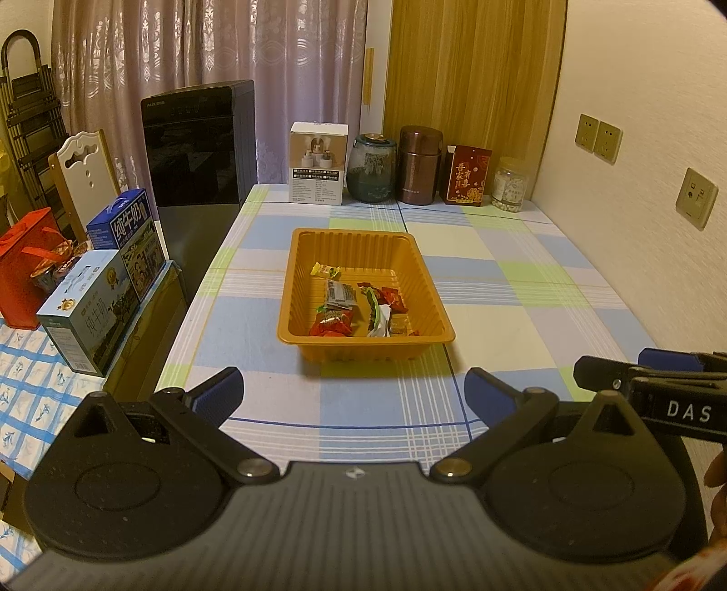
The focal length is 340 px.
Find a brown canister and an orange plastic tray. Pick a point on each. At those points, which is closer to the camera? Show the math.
Brown canister: pixel (420, 166), depth ≈ 80.4 cm
Orange plastic tray: pixel (364, 239), depth ≈ 59.6 cm
Comparison: 59.6 < 80.4
Closer to the camera: orange plastic tray
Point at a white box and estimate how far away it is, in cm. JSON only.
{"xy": [318, 164], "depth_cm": 75.6}
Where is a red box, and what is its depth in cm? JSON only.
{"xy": [468, 177], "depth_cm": 82.7}
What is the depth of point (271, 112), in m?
1.534
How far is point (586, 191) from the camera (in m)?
0.699
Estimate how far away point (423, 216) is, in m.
0.807
